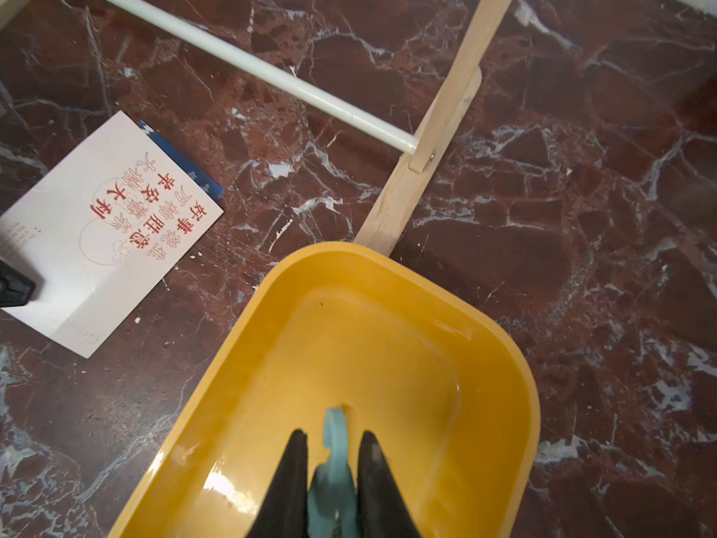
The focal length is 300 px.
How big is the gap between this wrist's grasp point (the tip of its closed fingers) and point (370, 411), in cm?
12.7

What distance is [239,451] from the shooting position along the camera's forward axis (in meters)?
0.198

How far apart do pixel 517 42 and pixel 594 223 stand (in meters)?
0.182

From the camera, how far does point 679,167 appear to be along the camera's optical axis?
0.298 m

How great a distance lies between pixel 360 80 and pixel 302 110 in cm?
6.3

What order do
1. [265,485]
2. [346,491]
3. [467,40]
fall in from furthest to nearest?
[265,485], [467,40], [346,491]

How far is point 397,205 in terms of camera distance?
24.7 centimetres

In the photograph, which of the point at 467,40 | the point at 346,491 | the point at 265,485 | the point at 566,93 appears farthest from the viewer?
the point at 566,93

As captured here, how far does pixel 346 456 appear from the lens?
81 mm

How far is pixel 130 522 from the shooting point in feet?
0.434

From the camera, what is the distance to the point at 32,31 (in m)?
0.263

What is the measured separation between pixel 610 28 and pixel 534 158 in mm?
173

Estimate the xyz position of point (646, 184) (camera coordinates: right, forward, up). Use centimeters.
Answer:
(25.1, 29.0, 6.9)

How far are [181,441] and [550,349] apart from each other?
257 millimetres

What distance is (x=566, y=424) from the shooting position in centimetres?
23.3

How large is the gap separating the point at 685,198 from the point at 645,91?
10.4 centimetres

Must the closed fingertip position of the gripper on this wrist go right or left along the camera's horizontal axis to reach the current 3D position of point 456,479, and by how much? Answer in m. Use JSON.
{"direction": "right", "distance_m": 0.068}

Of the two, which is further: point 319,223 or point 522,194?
point 522,194

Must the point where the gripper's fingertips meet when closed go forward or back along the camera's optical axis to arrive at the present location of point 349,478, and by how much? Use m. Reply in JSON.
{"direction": "back", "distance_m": 0.022}

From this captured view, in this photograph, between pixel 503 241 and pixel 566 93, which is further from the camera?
pixel 566 93

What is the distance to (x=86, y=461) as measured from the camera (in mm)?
187

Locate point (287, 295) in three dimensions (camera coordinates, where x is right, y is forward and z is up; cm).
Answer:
(-4.8, 19.8, -1.6)

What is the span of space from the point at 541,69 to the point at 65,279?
45.2 centimetres

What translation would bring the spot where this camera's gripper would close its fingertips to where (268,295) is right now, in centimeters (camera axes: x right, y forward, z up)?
(-4.3, 7.4, 3.7)

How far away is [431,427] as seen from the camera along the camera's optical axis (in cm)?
21.5

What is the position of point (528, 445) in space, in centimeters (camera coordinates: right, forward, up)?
(8.5, 16.0, -8.3)

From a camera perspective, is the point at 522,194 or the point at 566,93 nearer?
the point at 522,194
